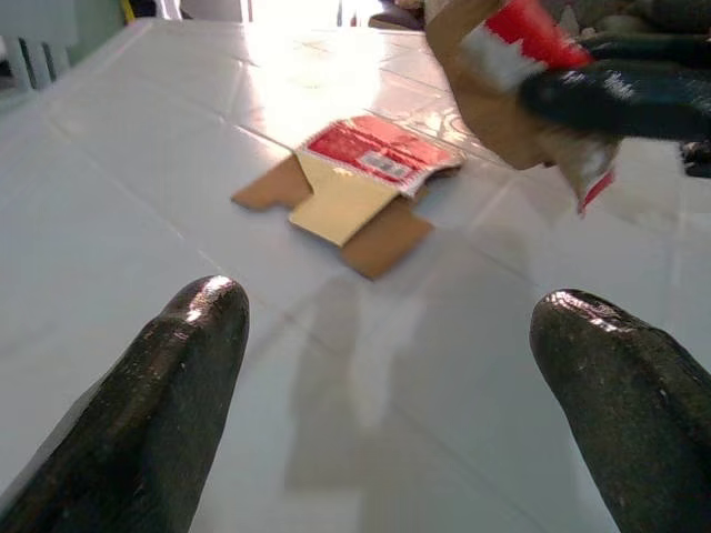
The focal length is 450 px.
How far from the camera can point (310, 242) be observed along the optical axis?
0.243m

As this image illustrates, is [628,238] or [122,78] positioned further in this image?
[122,78]

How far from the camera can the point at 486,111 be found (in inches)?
7.22

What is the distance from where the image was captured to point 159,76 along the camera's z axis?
0.444 m

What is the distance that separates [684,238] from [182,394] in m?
0.304

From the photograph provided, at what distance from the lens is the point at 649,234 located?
27.2 cm

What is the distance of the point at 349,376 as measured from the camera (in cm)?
17.6

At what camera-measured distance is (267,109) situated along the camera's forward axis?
39.0 cm

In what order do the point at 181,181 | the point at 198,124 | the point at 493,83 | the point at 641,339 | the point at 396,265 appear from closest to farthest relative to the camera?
1. the point at 641,339
2. the point at 493,83
3. the point at 396,265
4. the point at 181,181
5. the point at 198,124

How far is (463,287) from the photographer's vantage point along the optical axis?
22.2cm

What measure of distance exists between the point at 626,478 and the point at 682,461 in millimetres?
10

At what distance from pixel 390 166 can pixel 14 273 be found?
0.203 m

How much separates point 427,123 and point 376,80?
0.121m

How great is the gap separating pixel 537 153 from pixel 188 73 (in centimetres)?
39.3

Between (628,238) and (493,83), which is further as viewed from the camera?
(628,238)

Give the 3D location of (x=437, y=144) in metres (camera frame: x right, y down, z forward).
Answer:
(0.062, -0.095, 0.360)

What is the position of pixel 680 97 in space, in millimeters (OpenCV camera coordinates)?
(106, -55, 149)

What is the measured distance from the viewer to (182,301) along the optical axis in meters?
0.083

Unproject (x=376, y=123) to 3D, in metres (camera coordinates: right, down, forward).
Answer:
(0.012, -0.104, 0.333)

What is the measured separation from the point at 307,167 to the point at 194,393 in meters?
0.226

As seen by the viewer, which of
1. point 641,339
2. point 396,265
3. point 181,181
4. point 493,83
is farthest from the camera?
point 181,181

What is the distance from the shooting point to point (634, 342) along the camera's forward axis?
7.3 cm

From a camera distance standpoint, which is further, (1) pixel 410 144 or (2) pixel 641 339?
(1) pixel 410 144
